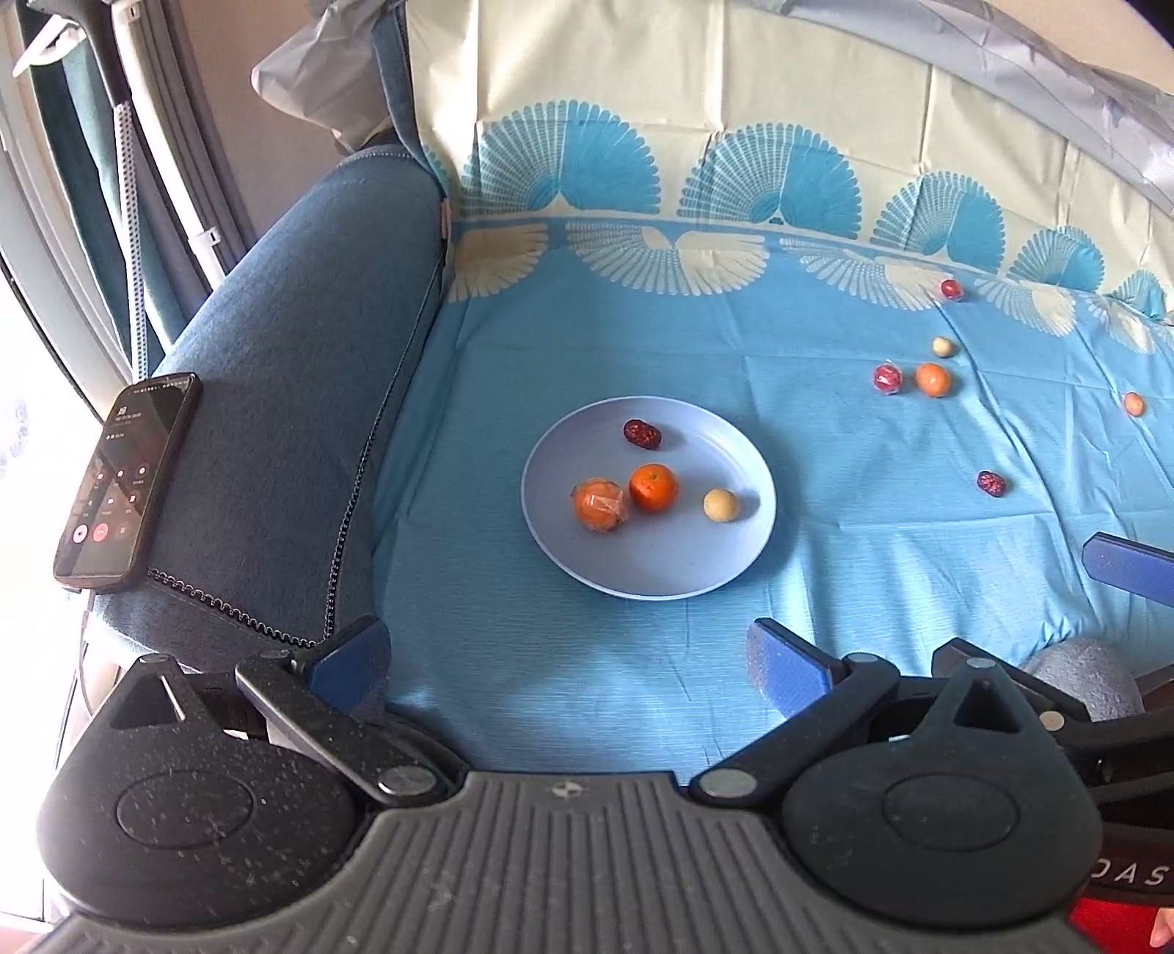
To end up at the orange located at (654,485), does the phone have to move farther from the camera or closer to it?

farther

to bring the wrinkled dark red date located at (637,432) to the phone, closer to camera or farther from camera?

closer

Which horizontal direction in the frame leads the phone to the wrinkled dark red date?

right

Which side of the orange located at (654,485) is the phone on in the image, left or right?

left

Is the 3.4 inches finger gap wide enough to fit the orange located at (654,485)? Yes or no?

yes

